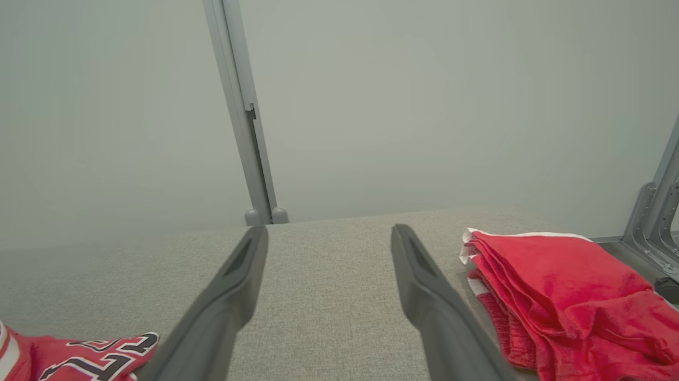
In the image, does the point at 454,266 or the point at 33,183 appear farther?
the point at 33,183

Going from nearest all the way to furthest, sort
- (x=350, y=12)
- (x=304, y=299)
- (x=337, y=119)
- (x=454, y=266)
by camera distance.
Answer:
(x=304, y=299) < (x=454, y=266) < (x=350, y=12) < (x=337, y=119)

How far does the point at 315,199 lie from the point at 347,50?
350mm

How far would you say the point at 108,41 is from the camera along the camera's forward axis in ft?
2.018

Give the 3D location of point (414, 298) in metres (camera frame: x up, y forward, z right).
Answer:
(-0.029, 0.082, 0.020)

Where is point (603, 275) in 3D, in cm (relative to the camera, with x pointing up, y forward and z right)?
(-7.3, 26.4, 22.5)

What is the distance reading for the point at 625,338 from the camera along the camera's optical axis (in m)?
0.212

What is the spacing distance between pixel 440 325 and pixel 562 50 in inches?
31.60

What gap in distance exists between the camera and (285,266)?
0.351 meters

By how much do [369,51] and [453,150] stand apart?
11.77 inches

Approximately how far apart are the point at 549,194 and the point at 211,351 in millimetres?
929

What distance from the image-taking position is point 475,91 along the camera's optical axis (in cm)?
68.9

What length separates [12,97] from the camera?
642 millimetres

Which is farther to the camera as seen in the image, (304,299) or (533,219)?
(533,219)

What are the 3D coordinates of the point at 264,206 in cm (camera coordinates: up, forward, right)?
(-4.2, 79.9, -20.4)

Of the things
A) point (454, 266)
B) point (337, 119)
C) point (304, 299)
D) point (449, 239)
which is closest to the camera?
point (304, 299)

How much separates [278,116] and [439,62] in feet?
1.192

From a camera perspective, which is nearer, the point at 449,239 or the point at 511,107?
the point at 449,239

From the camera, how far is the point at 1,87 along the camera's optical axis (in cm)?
63.1

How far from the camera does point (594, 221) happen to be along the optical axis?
2.755ft

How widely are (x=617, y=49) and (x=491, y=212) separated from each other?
529mm

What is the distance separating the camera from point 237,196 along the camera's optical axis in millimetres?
777

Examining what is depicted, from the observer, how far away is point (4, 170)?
2.330 ft
